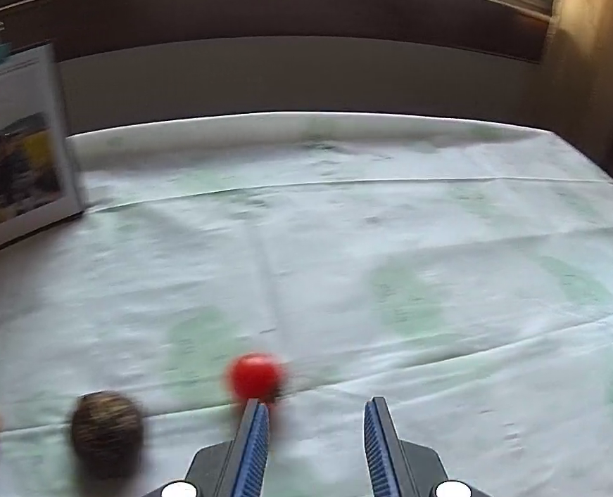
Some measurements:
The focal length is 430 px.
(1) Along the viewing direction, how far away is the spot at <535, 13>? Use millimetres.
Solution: 717
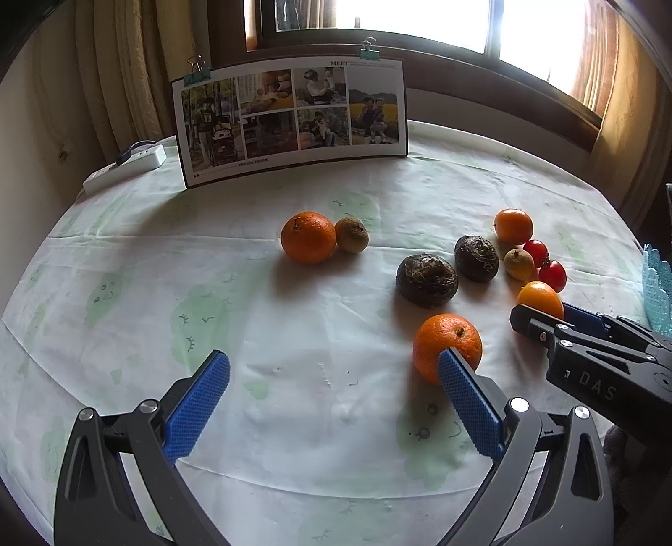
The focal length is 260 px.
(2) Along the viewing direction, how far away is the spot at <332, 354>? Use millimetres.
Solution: 144
